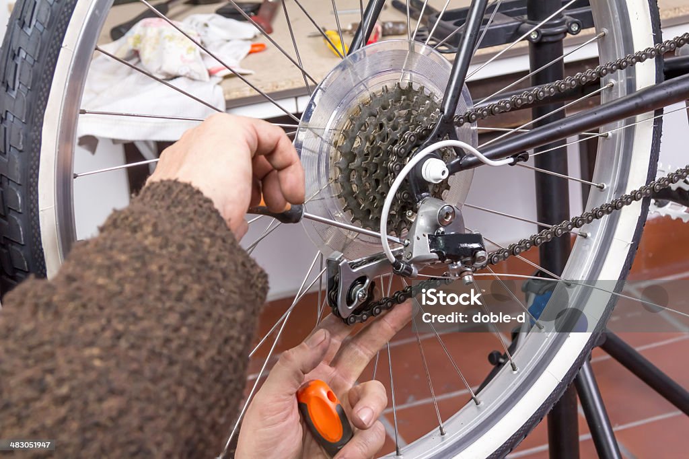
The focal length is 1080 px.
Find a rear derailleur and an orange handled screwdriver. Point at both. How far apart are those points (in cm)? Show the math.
Rear derailleur: pixel (410, 258), depth: about 77.1 cm
Orange handled screwdriver: pixel (323, 415), depth: about 76.2 cm
Gap across the image: about 12.6 cm
Depth gap = 77.1 - 76.2 = 0.9 cm
Total distance = sqrt(gap across the image^2 + depth gap^2) = sqrt(12.6^2 + 0.9^2) = 12.6 cm
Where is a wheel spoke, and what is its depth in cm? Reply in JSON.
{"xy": [168, 116], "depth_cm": 81.9}
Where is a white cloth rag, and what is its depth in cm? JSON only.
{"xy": [168, 67], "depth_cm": 123.0}
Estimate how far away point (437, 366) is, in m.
1.35
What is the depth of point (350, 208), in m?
0.82
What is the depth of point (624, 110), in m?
0.83
